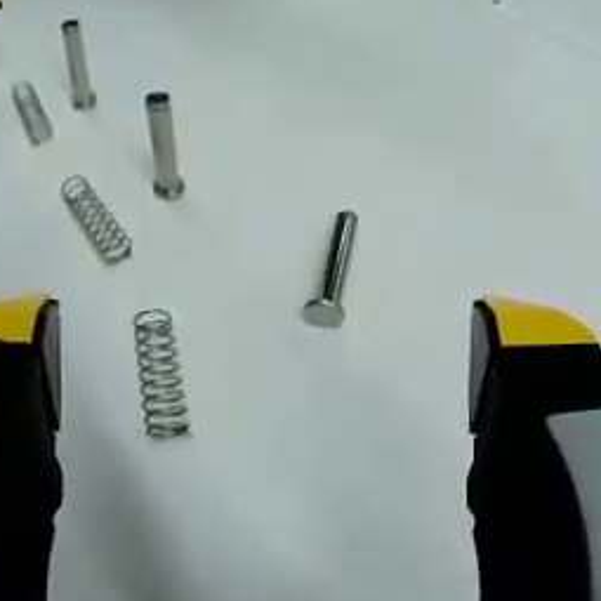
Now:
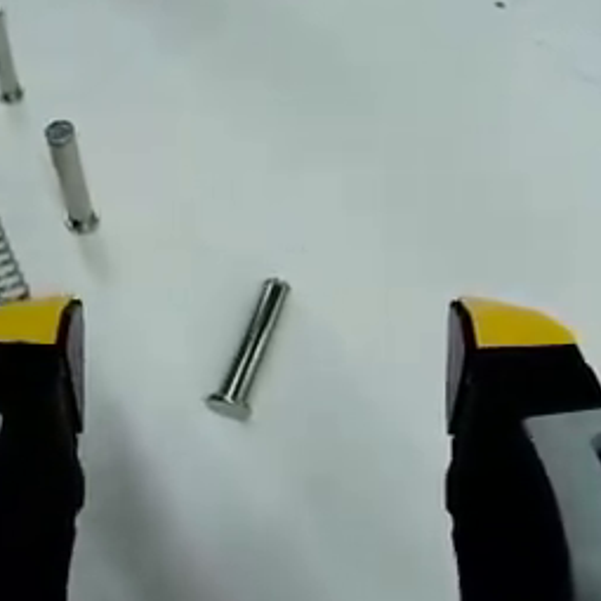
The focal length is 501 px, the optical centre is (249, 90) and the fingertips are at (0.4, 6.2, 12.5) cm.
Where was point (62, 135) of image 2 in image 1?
[159, 102]
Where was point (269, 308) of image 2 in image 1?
[348, 233]
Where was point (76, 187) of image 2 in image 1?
[169, 155]
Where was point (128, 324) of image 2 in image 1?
[223, 261]
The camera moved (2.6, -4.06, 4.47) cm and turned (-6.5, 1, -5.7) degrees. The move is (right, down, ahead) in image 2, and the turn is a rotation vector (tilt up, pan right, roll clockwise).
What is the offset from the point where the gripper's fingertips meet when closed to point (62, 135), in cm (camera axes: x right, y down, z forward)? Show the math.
Match in image 1: (159, 102)
Lens distortion: small
Without the rotation = (159, 102) rotated by (6.5, -1, 5.7) degrees = (152, 36)
Shift in y = 36 - 135 = -99 px
Pixels from centre = 36 - 90 = -54 px
Depth = (focal length * move down - pixels from centre * move ahead) / shift = (501 * (-4.06) - (-54) * 4.47) / (-99) = (-2034.06 - (-241.38)) / (-99) = -1792.68 / (-99) = 18.1 cm
Right of the camera ≈ -7.1 cm
Down from the camera ≈ 1.7 cm
Offset = (right, down, depth) - fingertips = (-7.1, 1.7, 18.1) - (0.4, 6.2, 12.5) = (-7.5, -4.5, 5.6) cm
Between the fingers? no
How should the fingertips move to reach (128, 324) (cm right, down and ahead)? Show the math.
Match in image 1: (223, 261)
Lens distortion: too large to triangulate
Depth ≈ 17.7 cm
Right of the camera ≈ -4.8 cm
Down from the camera ≈ 9.2 cm
Offset = (right, down, depth) - fingertips = (-4.8, 9.2, 17.7) - (0.4, 6.2, 12.5) = (-5.2, 3.0, 5.2) cm
Between the fingers? no
